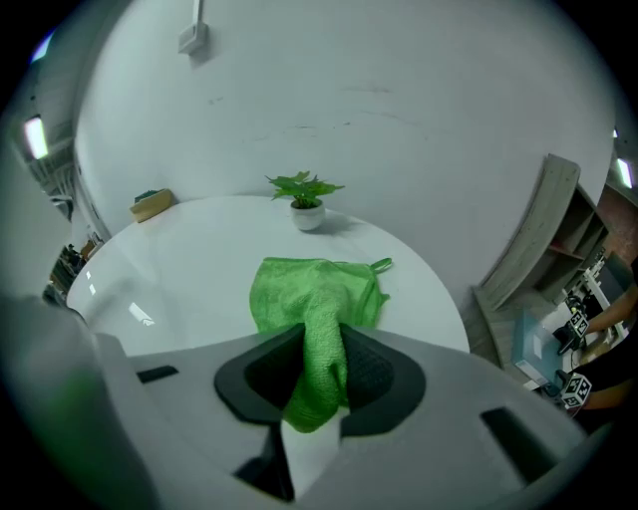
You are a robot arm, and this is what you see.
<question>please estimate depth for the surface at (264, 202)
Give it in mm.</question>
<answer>It's roughly 388 mm from the lens.</answer>
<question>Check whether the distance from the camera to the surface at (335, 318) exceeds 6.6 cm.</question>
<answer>Yes</answer>
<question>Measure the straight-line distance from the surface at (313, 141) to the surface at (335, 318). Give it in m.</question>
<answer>approx 0.404 m</answer>
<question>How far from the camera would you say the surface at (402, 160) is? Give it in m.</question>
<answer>The camera is 0.320 m from the surface at (402, 160).</answer>
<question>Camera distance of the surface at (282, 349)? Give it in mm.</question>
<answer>Its depth is about 74 mm.</answer>
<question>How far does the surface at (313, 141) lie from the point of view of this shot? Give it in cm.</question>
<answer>Maybe 33.4 cm.</answer>
